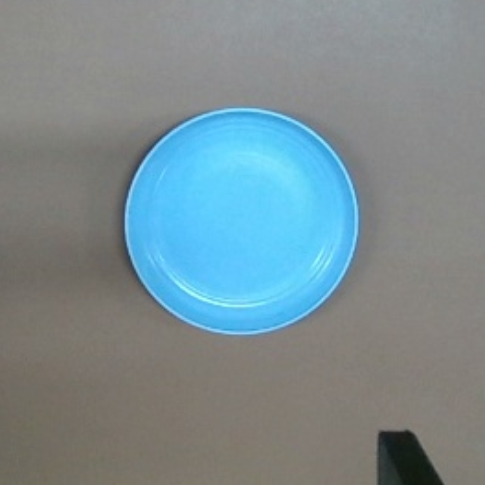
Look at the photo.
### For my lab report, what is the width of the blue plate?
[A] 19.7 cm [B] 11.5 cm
A

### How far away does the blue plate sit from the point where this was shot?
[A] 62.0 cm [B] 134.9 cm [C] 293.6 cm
A

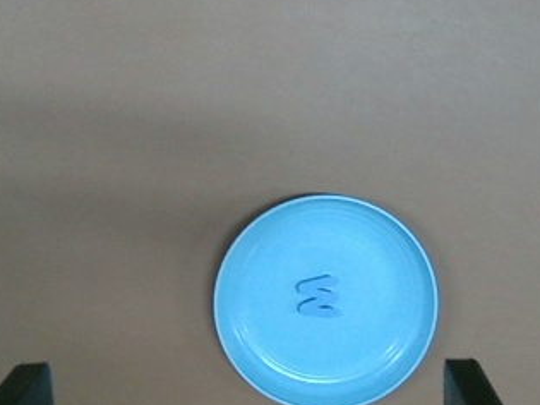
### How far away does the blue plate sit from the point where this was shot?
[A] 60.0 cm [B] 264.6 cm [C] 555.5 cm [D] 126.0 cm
A

